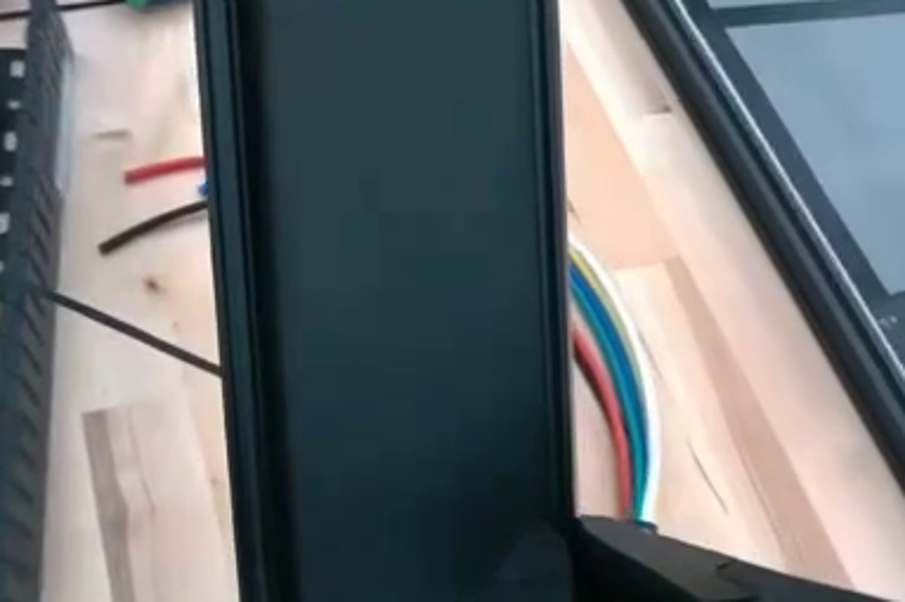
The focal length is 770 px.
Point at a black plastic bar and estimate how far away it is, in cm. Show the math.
Pixel: (379, 88)
Edge pixels: (220, 343), (565, 332)
Apparent span = √((565 - 220)² + (343 - 332)²) = 345 px
Physical span ≈ 5.1 cm
Depth = focal length · physical span / apparent span = 770 · 5.1 / 345 = 11.4 cm
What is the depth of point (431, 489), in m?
0.115
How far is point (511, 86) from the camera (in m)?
0.109
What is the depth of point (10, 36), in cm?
40.2
